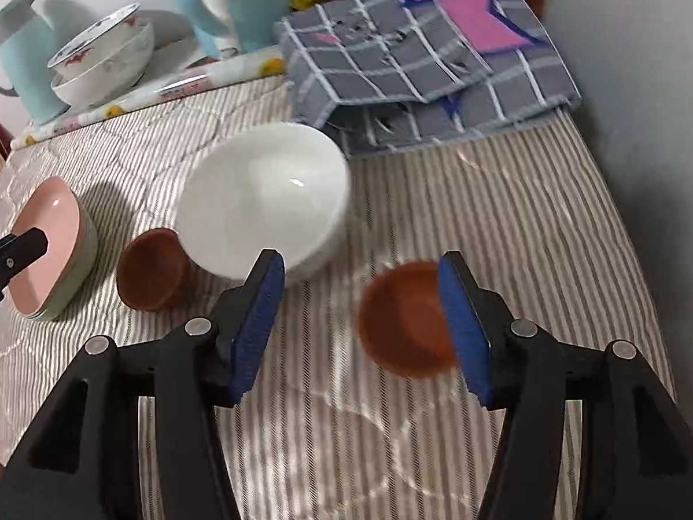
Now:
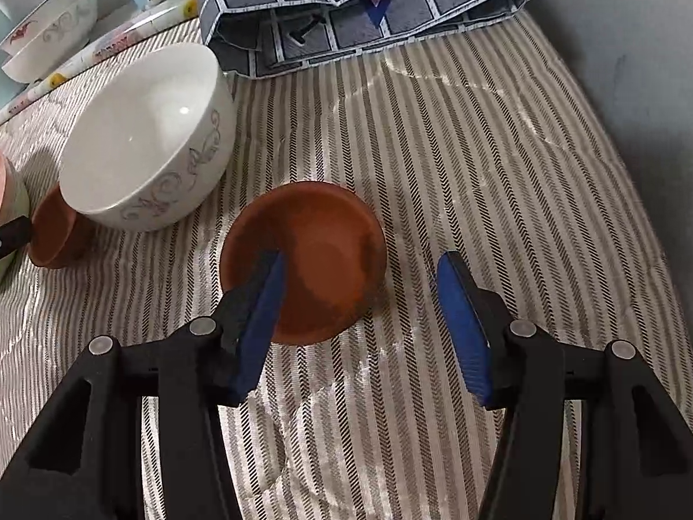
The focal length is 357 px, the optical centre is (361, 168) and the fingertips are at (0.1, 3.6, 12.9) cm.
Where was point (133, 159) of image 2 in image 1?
[252, 221]
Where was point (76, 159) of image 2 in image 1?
[193, 212]
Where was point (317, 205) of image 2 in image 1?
[418, 277]
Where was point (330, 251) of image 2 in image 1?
[428, 309]
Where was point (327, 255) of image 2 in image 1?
[426, 312]
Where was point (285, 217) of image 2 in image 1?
[395, 286]
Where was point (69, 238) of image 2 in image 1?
[177, 286]
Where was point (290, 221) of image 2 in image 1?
[398, 288]
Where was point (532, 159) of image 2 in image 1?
[569, 243]
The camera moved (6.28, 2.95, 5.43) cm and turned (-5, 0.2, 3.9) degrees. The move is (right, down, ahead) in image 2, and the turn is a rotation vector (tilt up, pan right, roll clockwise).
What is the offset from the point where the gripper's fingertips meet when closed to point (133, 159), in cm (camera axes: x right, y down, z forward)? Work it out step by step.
In image 1: (252, 221)
Lens distortion: too large to triangulate
Depth by eye ~ 20.4 cm
Right of the camera ~ -15.2 cm
Down from the camera ~ -0.6 cm
Offset = (right, down, depth) - fingertips = (-15.2, -0.6, 20.4) - (0.1, 3.6, 12.9) = (-15.3, -4.2, 7.5) cm
Between the fingers? no
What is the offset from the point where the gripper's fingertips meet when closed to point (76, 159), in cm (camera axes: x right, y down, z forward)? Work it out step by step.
In image 1: (193, 212)
Lens distortion: too large to triangulate
Depth by eye ~ 17.1 cm
Right of the camera ~ -17.8 cm
Down from the camera ~ -0.5 cm
Offset = (right, down, depth) - fingertips = (-17.8, -0.5, 17.1) - (0.1, 3.6, 12.9) = (-17.9, -4.1, 4.2) cm
Between the fingers? no
